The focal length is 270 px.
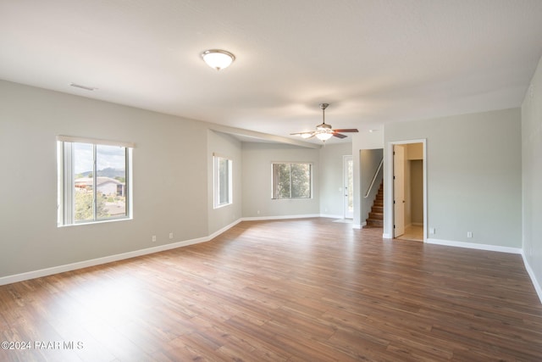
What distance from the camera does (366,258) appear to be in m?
5.04

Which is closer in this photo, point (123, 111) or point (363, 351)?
point (363, 351)

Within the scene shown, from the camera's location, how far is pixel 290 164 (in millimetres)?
10250

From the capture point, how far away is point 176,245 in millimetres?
5863

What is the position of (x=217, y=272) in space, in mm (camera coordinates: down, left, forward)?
(1428, 840, 4266)

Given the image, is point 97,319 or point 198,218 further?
point 198,218

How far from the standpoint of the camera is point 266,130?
7.59 m

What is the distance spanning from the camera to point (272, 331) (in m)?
2.59

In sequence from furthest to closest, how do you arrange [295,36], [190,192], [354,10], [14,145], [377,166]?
[377,166], [190,192], [14,145], [295,36], [354,10]

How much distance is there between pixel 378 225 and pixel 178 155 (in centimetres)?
630

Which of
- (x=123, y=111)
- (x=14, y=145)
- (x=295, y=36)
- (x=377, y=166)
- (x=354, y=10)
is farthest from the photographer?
(x=377, y=166)

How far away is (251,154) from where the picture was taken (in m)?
9.66

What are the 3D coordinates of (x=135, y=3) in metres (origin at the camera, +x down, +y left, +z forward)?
(-1.38, 1.06, 2.12)

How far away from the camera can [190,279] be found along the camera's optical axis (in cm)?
397

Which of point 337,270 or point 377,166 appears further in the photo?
point 377,166

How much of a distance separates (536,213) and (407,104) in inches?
98.0

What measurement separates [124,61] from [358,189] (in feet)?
22.4

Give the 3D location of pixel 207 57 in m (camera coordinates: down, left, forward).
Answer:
(-1.31, 0.67, 2.90)

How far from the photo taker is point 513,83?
3873 millimetres

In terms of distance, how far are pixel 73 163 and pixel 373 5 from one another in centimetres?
482

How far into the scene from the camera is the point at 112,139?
16.0 feet

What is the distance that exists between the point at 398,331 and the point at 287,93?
343cm

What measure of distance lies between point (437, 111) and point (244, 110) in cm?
386
